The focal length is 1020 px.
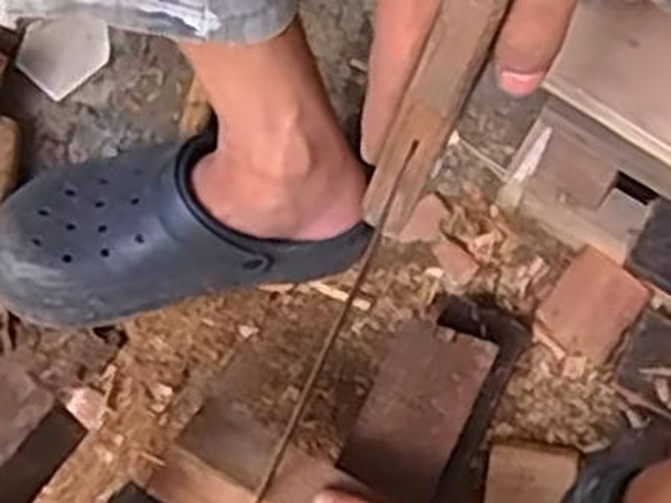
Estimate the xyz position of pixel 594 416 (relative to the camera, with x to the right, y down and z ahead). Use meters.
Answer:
(0.185, 0.117, 0.723)

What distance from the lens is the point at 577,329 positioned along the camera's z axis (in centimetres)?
72.9

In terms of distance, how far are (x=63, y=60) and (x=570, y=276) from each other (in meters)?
0.446

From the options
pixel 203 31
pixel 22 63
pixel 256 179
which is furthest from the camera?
pixel 22 63

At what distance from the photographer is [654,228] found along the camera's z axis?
69.3 cm

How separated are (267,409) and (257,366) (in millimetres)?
33

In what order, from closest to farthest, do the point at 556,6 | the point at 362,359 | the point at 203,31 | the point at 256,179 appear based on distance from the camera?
the point at 556,6 < the point at 203,31 < the point at 256,179 < the point at 362,359

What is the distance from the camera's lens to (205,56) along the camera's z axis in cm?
61.5

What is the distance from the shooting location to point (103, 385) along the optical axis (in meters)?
0.746

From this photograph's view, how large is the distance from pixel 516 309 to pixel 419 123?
1.367 feet

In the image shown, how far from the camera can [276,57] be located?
62.0cm

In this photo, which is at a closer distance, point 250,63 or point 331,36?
point 250,63

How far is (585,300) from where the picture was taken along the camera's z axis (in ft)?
2.411

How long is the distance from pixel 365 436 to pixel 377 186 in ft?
0.953

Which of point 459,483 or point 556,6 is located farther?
point 459,483

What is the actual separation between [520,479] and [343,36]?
1.277 feet

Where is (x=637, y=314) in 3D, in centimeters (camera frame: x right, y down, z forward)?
(21.8, 4.6, 73.2)

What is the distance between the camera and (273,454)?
57.2 centimetres

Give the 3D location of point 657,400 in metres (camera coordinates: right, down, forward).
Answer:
(0.228, 0.106, 0.717)

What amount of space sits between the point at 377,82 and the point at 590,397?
0.434 m

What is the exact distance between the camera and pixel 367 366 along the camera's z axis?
2.456 feet

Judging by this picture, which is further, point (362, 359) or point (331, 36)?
point (331, 36)

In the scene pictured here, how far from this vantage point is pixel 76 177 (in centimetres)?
72.3
